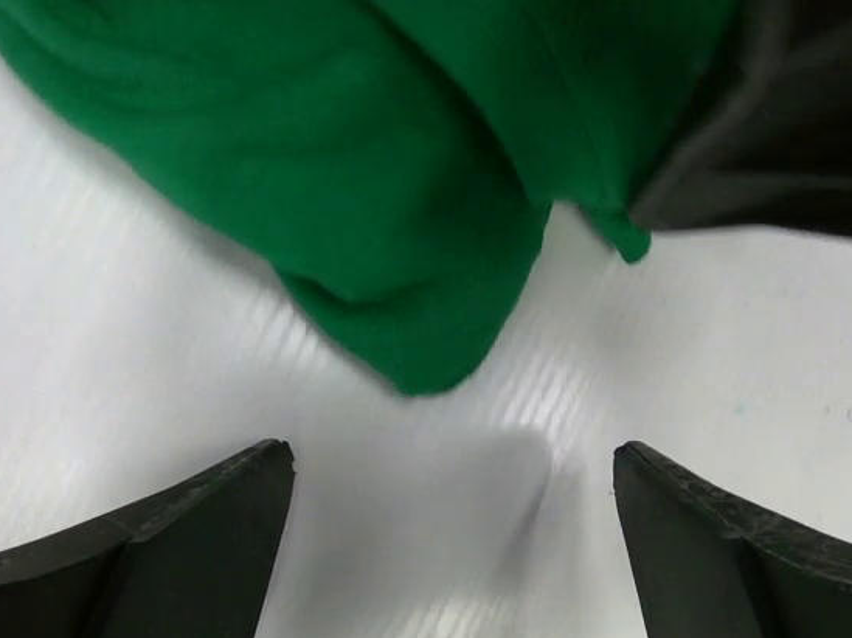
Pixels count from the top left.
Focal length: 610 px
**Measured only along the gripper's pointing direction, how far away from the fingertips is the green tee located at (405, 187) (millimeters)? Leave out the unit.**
30

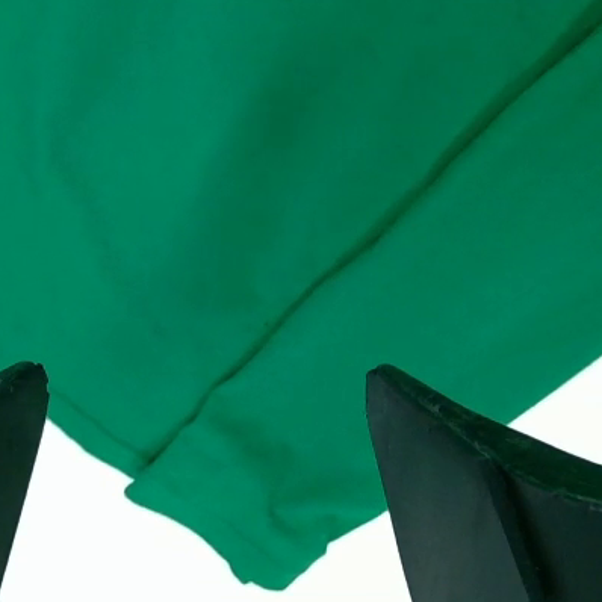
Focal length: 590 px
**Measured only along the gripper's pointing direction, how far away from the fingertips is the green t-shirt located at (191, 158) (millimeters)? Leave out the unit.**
97

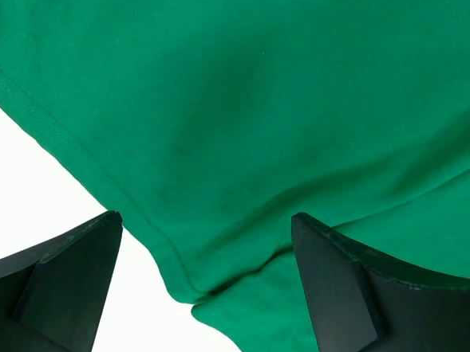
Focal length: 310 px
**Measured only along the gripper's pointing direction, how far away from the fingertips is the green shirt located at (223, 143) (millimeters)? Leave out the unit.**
50

